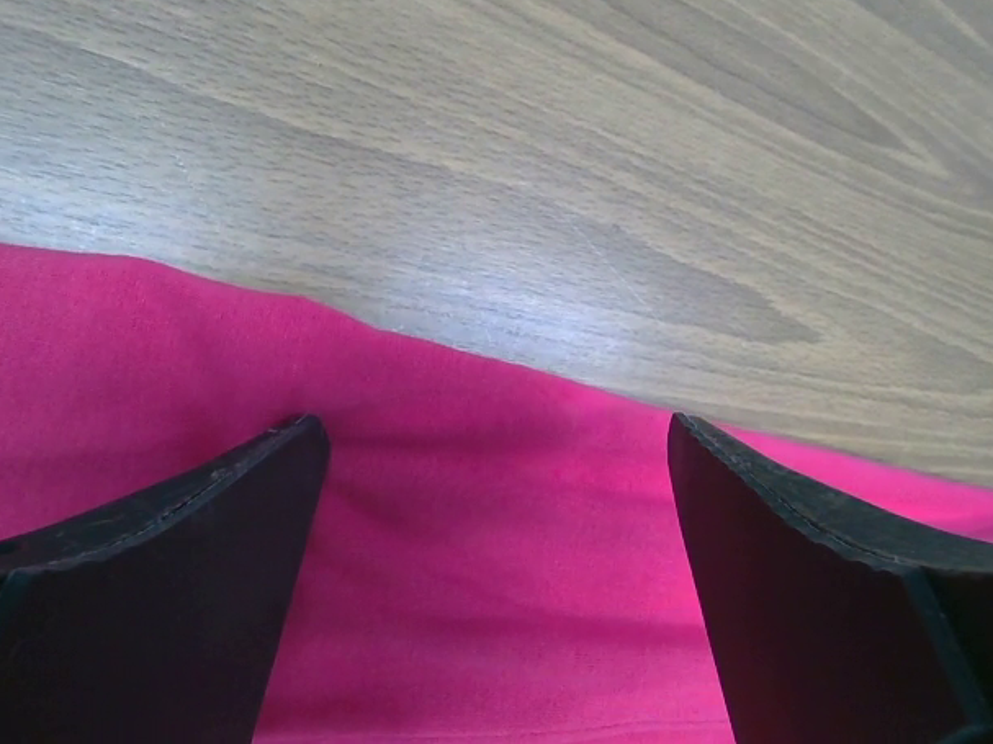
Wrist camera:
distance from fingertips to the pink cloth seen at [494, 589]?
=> About 0.052 m straight-line.
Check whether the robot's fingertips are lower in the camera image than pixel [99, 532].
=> No.
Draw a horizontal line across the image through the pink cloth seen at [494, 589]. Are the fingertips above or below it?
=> In the image, the fingertips are above the pink cloth seen at [494, 589].
